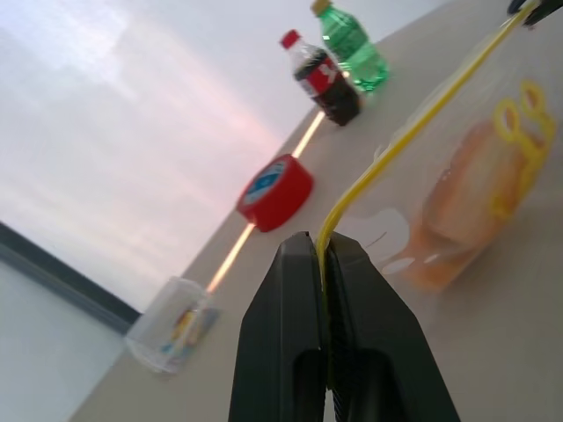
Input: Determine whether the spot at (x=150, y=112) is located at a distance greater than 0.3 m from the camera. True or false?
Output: true
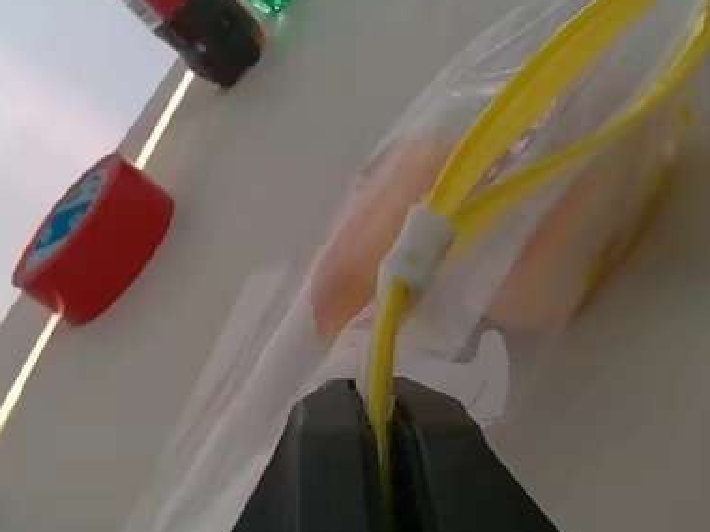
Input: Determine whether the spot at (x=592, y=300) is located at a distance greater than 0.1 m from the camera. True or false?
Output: true
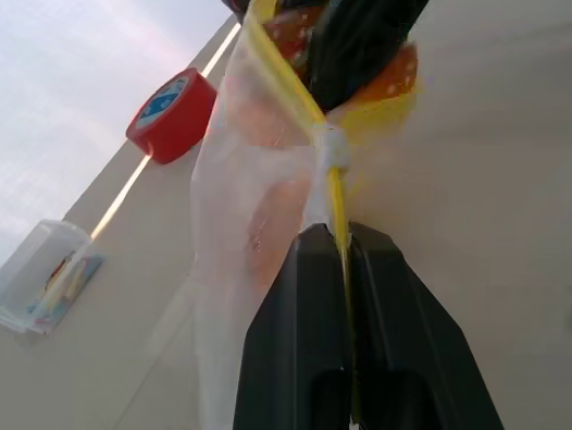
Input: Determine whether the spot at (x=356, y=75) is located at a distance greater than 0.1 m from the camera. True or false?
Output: true
